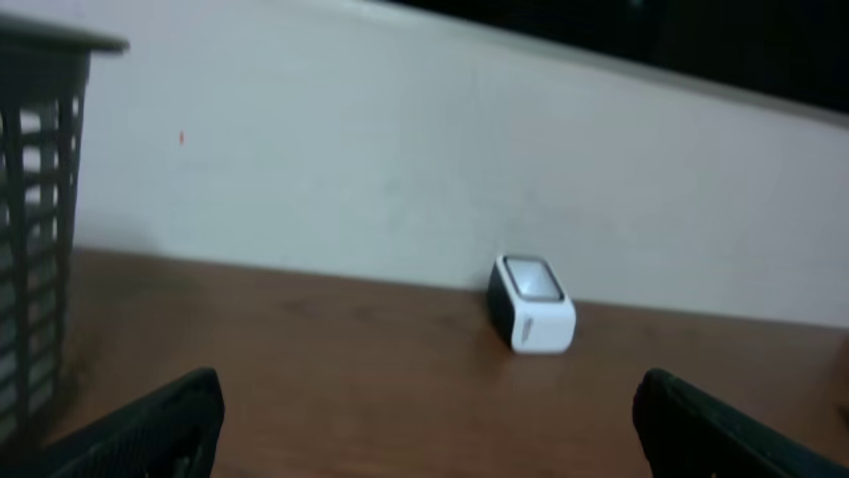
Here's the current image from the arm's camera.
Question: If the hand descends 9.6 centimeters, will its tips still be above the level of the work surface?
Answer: yes

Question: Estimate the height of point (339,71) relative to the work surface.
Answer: Its height is 27.8 centimeters.

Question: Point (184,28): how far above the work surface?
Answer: It's 29.1 centimeters up.

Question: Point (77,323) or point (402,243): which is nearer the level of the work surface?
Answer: Point (77,323) is lower.

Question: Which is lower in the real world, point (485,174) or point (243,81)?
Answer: It's point (485,174).

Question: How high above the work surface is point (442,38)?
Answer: It's 34.3 centimeters up.

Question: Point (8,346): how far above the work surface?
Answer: Its height is 10.7 centimeters.

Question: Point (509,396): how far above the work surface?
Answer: Its height is 0.0 centimeters.

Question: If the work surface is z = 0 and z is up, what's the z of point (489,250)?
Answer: Its height is 6.8 centimeters.

